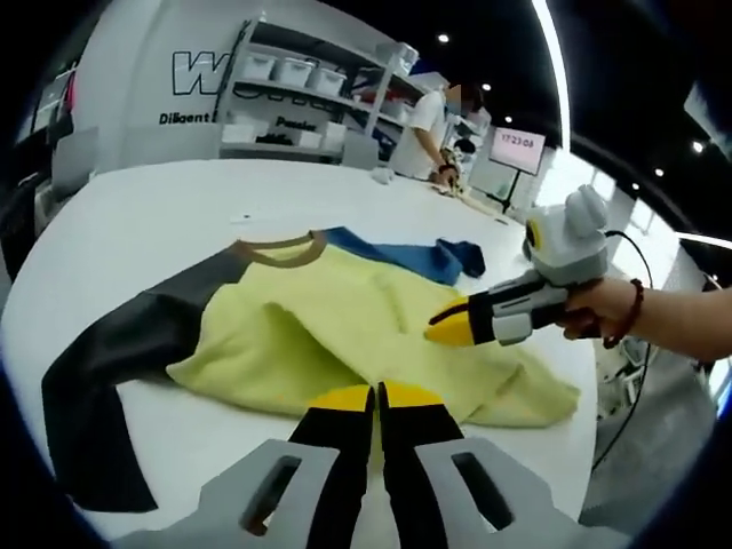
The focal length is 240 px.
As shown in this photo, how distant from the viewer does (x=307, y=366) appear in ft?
0.506

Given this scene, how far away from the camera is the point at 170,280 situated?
0.181 meters

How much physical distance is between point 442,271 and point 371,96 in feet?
9.758

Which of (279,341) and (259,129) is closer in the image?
(279,341)

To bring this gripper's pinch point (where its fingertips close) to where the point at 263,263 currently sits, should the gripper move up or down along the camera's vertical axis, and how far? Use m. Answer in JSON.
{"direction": "up", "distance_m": 0.063}

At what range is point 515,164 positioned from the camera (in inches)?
65.09

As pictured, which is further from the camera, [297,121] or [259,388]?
[297,121]

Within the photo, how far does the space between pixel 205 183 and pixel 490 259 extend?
0.710 meters

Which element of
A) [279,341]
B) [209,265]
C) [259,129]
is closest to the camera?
[279,341]

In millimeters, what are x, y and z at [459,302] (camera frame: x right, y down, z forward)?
(87, 28, 230)

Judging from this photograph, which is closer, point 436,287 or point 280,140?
point 436,287

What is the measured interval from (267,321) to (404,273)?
20.3 cm

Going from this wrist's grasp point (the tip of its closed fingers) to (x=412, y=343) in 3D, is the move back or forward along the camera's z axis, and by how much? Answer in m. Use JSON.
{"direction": "forward", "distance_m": 0.082}

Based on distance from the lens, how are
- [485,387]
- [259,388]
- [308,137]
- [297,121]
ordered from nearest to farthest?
1. [259,388]
2. [485,387]
3. [308,137]
4. [297,121]

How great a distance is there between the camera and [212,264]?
223 mm

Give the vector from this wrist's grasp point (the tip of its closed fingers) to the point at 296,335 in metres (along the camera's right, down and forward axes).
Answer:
(-0.052, -0.006, 0.042)

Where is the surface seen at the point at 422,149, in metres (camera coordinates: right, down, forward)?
(0.326, -0.797, 1.380)

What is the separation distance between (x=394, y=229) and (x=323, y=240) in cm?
20.2

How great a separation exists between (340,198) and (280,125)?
2312 millimetres

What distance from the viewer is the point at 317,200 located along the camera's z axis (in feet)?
1.686

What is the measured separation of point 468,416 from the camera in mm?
158

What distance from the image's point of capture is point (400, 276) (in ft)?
1.041

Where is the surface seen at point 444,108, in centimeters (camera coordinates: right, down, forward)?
(47.4, -108.3, 126.1)

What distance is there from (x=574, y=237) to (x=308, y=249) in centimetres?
29.5

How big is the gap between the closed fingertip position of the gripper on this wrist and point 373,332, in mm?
80

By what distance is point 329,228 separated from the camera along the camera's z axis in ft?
1.325

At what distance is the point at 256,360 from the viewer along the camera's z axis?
0.142 meters
